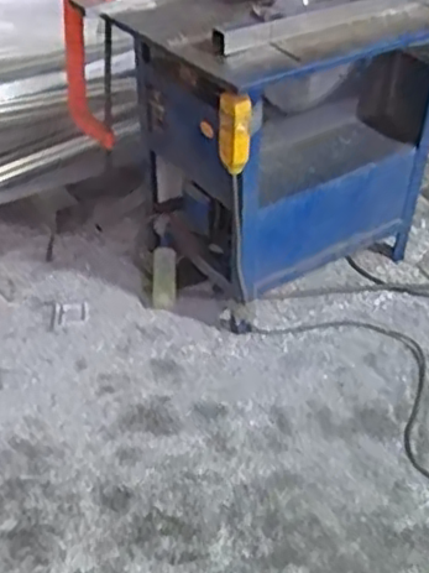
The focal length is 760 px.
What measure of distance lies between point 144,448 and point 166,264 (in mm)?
461

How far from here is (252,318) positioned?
1682 millimetres

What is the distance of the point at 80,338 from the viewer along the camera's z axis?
65.52 inches

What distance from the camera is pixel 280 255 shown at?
1.58 m

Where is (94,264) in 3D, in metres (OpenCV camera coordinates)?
(-0.290, -0.054, 1.835)

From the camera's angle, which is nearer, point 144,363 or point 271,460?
point 271,460

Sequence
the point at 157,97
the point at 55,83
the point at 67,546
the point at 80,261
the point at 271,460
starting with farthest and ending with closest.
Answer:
the point at 55,83
the point at 80,261
the point at 157,97
the point at 271,460
the point at 67,546

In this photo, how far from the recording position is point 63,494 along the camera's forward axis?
136.0 centimetres

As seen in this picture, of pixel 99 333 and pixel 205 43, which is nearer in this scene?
pixel 205 43

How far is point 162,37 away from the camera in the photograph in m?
1.39

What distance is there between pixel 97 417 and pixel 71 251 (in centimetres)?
52.9

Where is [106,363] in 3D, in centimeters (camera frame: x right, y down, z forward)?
(-22.9, 16.3, 160.6)

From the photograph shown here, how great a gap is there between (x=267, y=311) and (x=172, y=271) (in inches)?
9.25

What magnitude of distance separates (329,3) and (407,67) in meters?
0.28

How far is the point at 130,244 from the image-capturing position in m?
1.85

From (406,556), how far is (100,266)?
94.9 cm

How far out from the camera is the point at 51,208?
197.9 centimetres

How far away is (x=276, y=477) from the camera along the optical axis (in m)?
1.39

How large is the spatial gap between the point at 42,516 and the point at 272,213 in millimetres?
721

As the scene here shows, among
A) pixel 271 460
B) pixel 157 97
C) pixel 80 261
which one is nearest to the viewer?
pixel 271 460

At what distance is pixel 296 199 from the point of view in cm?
157.1

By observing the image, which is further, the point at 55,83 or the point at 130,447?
the point at 55,83

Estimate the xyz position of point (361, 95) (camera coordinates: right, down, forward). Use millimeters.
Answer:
(326, -422, 1718)
